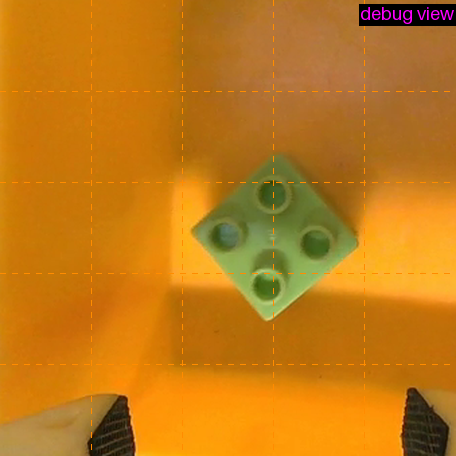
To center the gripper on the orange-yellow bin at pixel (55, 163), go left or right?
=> left
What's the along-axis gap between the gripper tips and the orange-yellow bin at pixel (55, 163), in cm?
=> 3.0
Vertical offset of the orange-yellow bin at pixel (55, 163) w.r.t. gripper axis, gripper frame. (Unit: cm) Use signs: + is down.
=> -3.7
